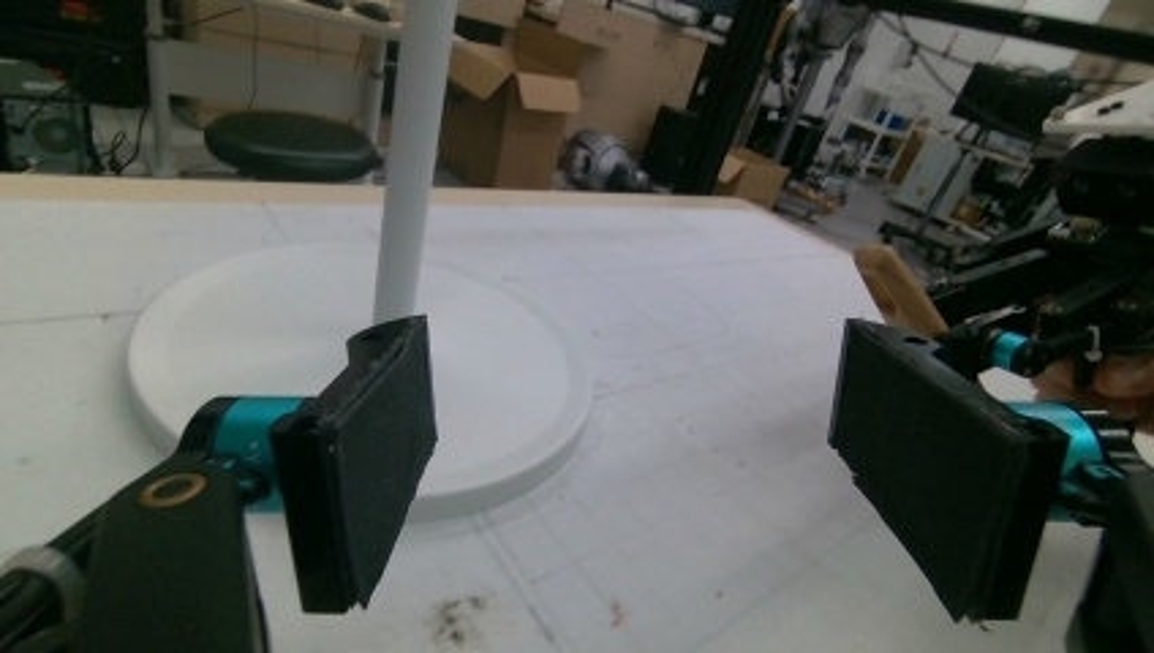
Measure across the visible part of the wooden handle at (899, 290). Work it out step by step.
Actual size ≈ 1.8 cm
Edges: (877, 306), (915, 281)
Size in pixels = √((915 - 877)² + (306 - 281)²) = 45 px
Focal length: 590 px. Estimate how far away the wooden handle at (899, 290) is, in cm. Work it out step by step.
Distance = focal length · actual size / size in pixels = 590 · 1.8 / 45 = 23.6 cm
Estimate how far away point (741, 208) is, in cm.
78.9
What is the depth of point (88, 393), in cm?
22.2
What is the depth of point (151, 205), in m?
0.365
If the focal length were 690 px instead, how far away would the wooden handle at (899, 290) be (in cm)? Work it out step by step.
Distance = focal length · actual size / size in pixels = 690 · 1.8 / 45 = 27.6 cm
